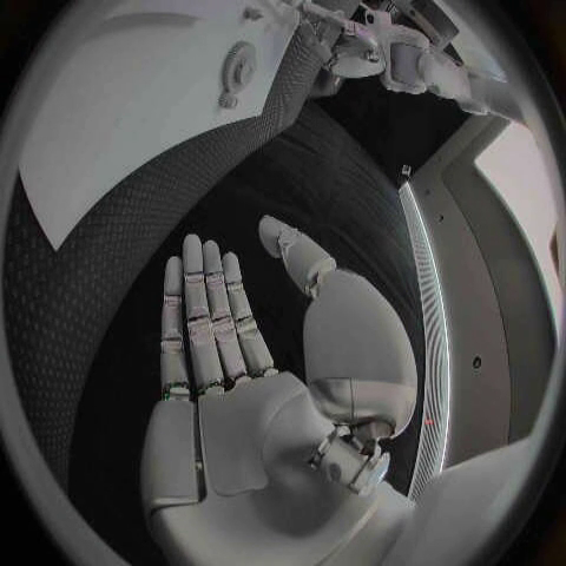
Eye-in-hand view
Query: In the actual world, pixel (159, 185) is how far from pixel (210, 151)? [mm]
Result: Approx. 105 mm
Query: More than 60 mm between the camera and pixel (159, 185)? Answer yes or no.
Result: Yes
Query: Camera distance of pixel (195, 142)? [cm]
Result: Approx. 16.7 cm
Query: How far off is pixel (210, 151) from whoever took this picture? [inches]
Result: Approx. 8.4 in
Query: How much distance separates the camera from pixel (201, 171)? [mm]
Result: Approx. 223 mm
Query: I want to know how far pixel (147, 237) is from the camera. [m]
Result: Approx. 0.175 m
